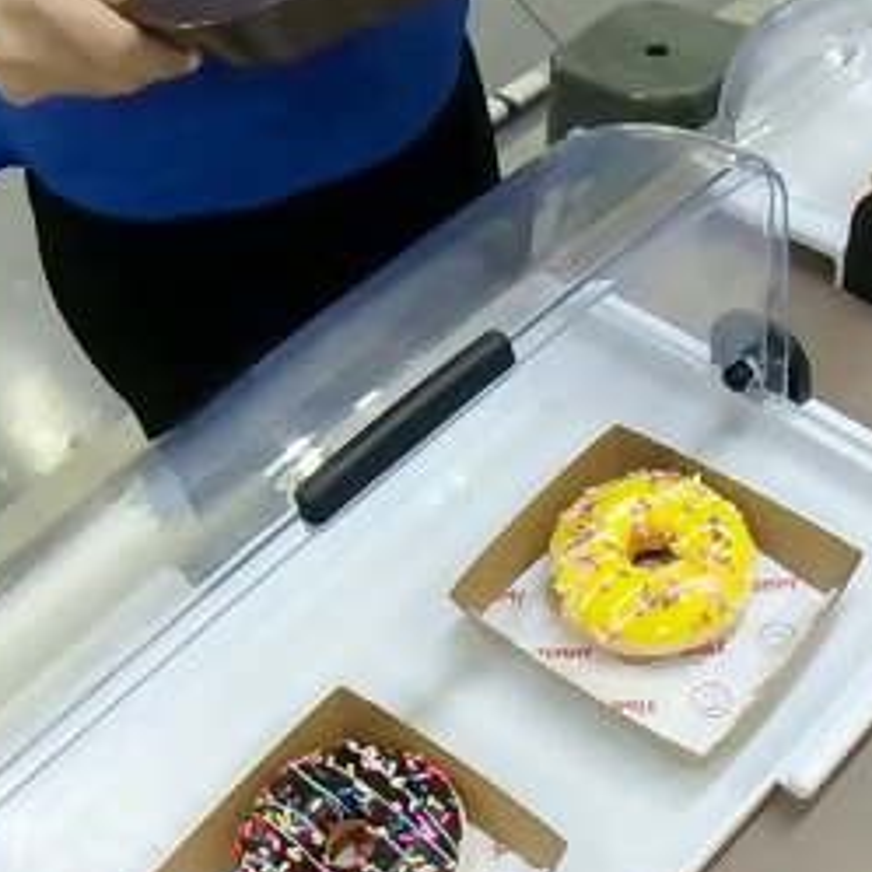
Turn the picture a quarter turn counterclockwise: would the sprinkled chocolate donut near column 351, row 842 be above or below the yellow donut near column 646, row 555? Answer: below
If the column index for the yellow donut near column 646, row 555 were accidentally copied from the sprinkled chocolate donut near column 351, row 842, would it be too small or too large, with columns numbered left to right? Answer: too small
